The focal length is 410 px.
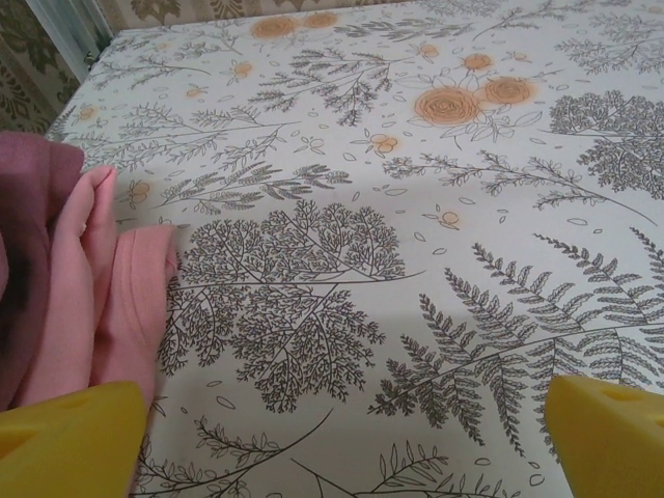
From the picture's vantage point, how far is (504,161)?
0.219 metres

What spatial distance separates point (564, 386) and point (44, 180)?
6.92 inches

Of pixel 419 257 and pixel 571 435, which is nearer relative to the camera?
pixel 571 435

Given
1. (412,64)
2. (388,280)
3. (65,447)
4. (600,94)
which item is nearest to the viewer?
(65,447)

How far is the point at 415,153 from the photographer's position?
229 millimetres

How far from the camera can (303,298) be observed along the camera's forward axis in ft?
0.591

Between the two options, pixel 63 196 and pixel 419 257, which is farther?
pixel 419 257

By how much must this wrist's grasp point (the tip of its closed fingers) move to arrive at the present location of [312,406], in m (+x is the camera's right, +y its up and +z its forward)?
(-0.010, -0.025, 0.058)

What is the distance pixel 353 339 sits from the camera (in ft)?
0.545

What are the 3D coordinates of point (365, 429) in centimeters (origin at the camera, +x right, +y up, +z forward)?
(1.1, -6.5, 14.5)

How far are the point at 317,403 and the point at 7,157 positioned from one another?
5.52 inches

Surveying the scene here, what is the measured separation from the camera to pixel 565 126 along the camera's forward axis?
9.09 inches

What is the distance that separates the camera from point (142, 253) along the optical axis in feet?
0.578

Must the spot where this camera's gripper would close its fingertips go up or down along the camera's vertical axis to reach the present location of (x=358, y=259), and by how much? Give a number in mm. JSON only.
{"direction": "up", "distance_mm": 30}

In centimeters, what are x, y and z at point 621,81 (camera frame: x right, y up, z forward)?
(17.9, 10.5, 25.0)

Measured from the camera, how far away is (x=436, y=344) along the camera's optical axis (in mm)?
161

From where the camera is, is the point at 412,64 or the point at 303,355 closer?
the point at 303,355

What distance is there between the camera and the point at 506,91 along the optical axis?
256mm

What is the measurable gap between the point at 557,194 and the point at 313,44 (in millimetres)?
220

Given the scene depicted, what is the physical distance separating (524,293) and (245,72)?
0.250 meters

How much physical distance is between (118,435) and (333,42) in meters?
0.311

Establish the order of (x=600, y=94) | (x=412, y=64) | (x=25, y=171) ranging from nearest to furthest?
(x=25, y=171), (x=600, y=94), (x=412, y=64)

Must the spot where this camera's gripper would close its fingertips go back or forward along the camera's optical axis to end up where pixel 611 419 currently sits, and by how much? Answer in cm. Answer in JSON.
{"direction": "back", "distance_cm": 2.2}

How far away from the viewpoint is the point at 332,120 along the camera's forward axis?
0.838ft

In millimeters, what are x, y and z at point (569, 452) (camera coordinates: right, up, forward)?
(50, -43, 85)

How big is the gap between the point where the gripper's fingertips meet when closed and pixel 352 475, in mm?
60

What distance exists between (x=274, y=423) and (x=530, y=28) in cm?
32.2
